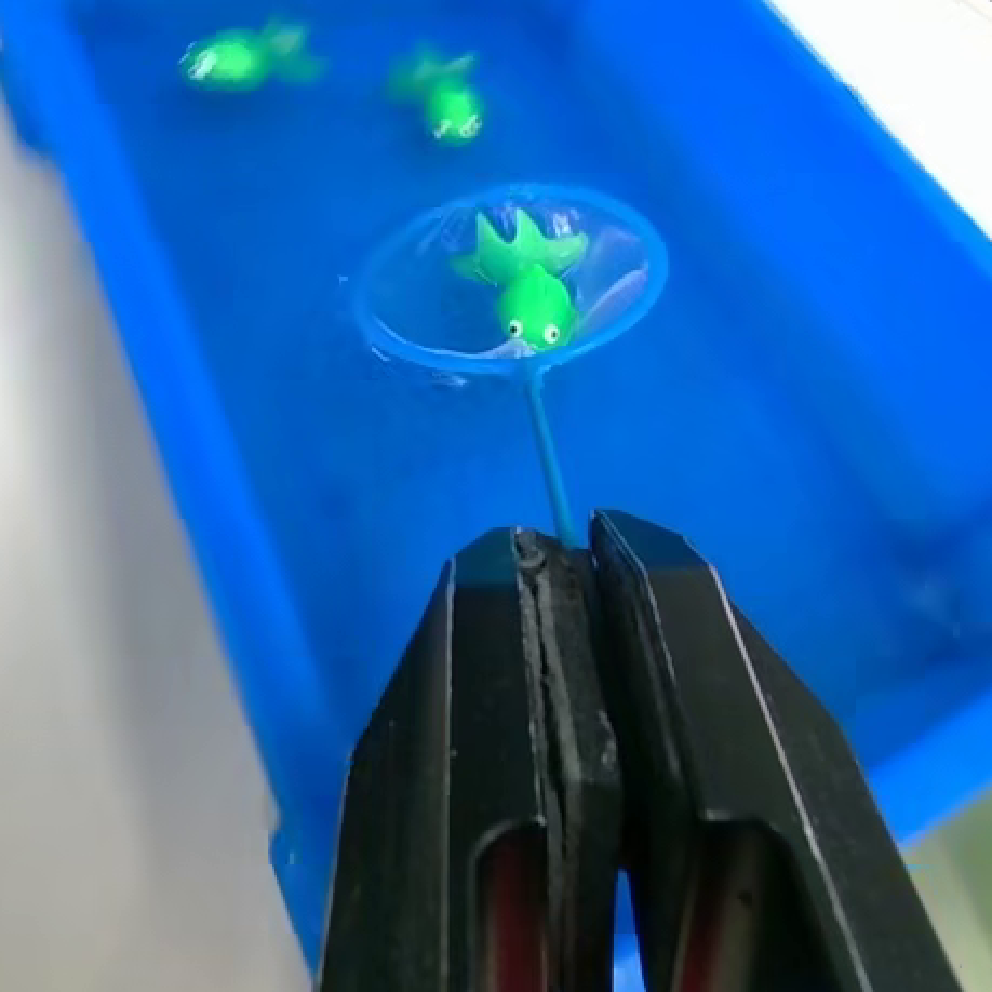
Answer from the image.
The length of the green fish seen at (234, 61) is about 1.5 inches.
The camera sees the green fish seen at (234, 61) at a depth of 9.3 inches.
